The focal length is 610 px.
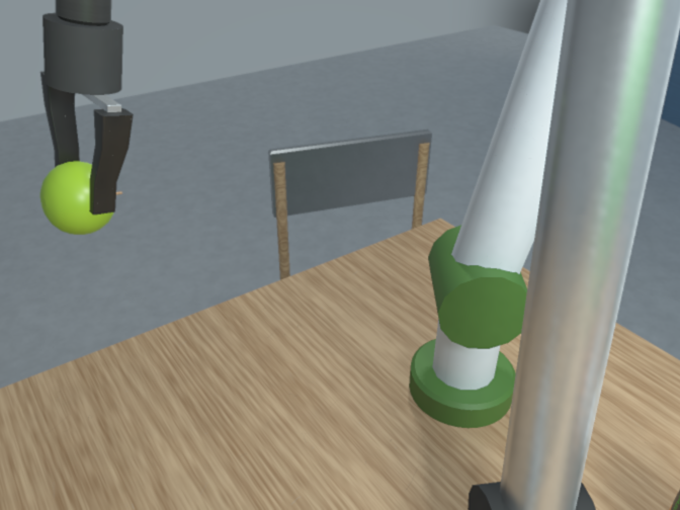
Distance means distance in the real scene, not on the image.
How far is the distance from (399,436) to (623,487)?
213mm

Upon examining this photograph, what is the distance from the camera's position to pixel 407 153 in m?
1.554

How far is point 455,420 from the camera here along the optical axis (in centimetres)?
62.2

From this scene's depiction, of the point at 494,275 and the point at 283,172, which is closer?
the point at 494,275

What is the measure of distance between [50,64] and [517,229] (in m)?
0.402

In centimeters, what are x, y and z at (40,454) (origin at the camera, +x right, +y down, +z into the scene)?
(-29.6, 19.8, 59.8)

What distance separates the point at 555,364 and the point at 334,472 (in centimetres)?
31.4

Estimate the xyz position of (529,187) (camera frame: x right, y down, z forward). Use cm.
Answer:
(15.5, -5.5, 50.0)

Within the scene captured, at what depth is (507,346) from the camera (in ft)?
2.415

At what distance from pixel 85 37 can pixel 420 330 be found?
0.494 m

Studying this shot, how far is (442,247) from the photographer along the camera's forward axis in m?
0.602

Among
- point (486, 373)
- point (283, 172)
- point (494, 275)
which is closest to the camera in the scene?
point (494, 275)

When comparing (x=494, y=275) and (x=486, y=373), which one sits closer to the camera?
(x=494, y=275)

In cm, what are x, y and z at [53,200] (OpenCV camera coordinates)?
(-24.5, -4.6, 51.6)

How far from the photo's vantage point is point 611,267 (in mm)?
309

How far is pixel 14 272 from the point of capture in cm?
248.4

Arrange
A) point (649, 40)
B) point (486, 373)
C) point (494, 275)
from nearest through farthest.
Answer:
point (649, 40) < point (494, 275) < point (486, 373)

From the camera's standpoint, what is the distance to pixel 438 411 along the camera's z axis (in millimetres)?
626

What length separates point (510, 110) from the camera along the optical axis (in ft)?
1.595

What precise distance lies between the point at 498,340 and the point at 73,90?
42.7 centimetres

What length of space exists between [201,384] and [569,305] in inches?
18.45

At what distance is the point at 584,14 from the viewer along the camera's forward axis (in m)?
0.267
